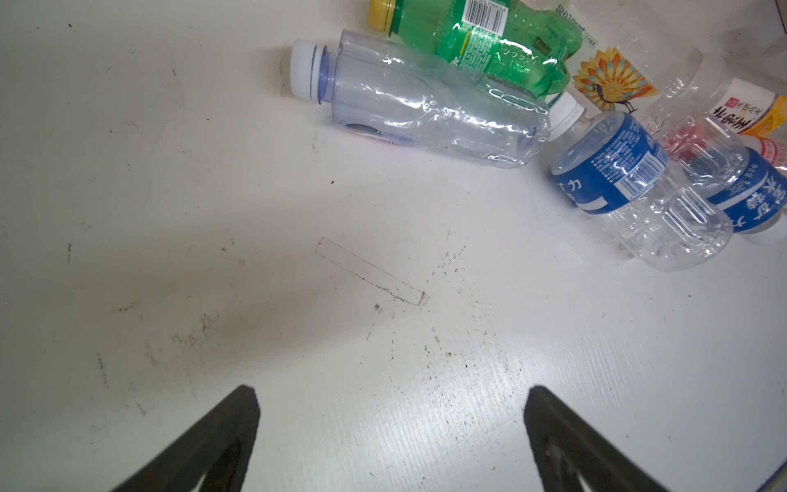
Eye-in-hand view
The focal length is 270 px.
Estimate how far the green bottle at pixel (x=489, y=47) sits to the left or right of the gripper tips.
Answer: 7.1 centimetres right
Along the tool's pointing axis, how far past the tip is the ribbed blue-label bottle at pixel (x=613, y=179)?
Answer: About 13.6 centimetres
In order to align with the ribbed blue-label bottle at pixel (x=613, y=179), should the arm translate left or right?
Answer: Right
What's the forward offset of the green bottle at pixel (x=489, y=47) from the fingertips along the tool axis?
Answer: About 17.0 centimetres
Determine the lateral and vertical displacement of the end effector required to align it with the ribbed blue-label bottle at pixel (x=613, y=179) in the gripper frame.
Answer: 16.5 centimetres right and 3.8 centimetres up
